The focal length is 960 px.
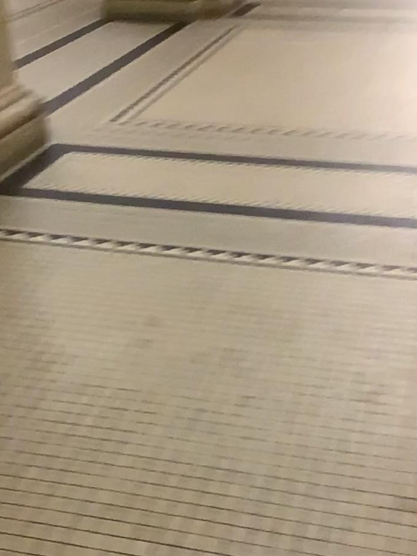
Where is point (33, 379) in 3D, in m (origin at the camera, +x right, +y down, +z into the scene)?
(-0.43, 0.25, 2.36)

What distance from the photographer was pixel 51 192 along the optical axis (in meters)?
3.61

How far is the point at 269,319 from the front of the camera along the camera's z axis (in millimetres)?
2627

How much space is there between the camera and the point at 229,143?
413cm

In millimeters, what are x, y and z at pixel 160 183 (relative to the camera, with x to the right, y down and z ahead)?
(-183, -359, 3681)

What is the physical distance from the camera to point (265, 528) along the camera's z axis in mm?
1825

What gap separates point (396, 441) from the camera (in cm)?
208

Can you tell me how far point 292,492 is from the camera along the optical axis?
192cm

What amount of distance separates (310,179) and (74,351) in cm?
153

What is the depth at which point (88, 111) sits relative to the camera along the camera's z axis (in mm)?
4548

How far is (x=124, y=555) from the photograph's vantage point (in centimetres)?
176

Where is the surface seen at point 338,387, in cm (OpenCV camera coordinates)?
(31, 26, 229)

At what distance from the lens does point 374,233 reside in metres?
3.19
